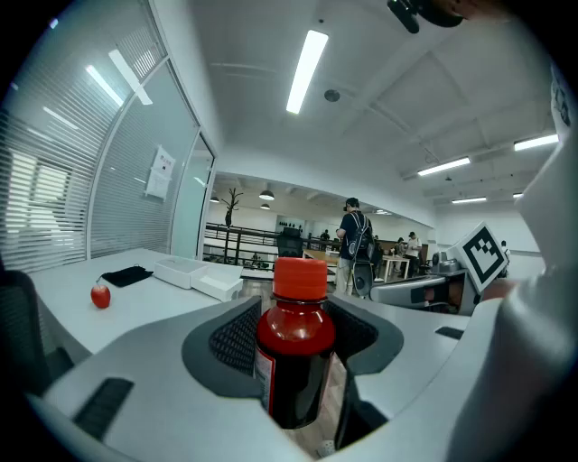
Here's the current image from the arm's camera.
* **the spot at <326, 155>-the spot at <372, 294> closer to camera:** The spot at <372, 294>.
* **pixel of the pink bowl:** No pink bowl visible.
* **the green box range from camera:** Not visible.
